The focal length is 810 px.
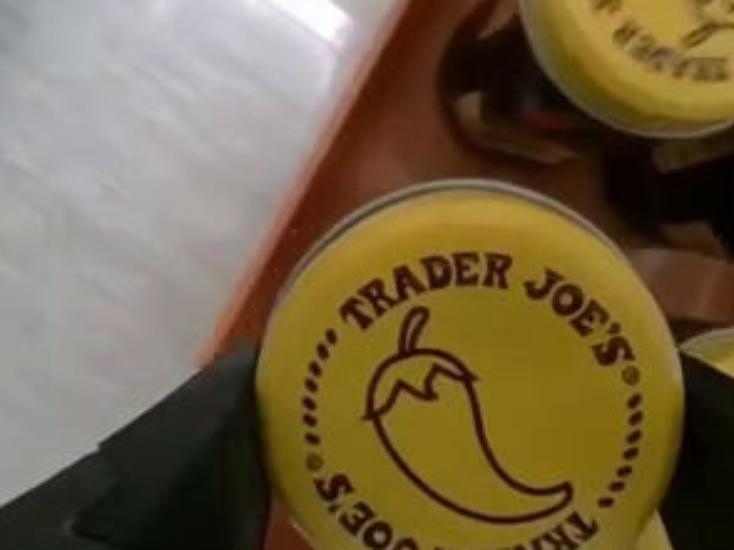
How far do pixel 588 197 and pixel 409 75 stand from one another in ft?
0.197

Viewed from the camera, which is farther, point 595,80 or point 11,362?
point 11,362

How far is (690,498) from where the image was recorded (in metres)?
0.092

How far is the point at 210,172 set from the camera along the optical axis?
8.95 inches

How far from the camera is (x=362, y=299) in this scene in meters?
0.084

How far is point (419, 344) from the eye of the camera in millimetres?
84

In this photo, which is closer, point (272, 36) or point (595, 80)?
point (595, 80)

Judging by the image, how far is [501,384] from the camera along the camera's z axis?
0.085 metres

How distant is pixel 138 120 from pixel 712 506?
184mm

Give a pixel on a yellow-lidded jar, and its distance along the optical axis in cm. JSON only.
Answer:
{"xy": [469, 399], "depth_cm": 8.5}

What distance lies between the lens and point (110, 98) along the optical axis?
0.224 metres

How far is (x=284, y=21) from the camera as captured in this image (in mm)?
226

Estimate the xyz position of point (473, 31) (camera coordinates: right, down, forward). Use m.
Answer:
(0.027, -0.061, 0.198)

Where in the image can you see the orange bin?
(292, 240)

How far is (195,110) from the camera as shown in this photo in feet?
0.741

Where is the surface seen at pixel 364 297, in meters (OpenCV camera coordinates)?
(0.000, 0.002, 0.084)

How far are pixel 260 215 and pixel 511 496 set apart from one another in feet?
0.509

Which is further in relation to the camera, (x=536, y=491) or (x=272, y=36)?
(x=272, y=36)

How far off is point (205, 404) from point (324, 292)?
1.8cm
